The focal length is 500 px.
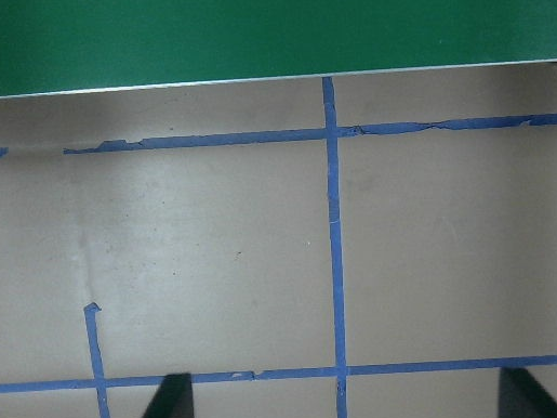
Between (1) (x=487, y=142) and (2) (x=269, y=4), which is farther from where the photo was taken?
(1) (x=487, y=142)

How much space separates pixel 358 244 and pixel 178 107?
8.36 inches

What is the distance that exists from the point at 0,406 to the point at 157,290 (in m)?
0.21

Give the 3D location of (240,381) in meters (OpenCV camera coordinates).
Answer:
(-0.039, 0.177, 0.521)

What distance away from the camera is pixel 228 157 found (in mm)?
472

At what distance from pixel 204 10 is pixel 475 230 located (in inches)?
12.35

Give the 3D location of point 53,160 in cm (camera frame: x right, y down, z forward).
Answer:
(-21.1, -4.5, 48.2)

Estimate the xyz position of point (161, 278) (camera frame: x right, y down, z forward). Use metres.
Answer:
(-0.115, 0.069, 0.502)

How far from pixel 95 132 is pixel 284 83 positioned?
182mm

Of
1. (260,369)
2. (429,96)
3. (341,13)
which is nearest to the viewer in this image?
(341,13)

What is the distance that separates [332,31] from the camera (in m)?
0.37

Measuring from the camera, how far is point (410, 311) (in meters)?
0.49

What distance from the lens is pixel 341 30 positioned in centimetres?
37.1

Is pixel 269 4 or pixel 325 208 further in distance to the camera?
pixel 325 208

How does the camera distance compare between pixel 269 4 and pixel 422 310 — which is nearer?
pixel 269 4

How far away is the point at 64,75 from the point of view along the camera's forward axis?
1.278 feet

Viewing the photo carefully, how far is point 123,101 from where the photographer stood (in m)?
0.47

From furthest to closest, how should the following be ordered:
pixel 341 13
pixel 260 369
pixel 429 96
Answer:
pixel 260 369 → pixel 429 96 → pixel 341 13

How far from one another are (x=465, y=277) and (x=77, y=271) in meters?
0.38

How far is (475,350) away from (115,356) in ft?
1.20

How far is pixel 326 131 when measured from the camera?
46.1 cm

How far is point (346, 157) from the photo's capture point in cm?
46.5

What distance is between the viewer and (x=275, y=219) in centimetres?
48.2
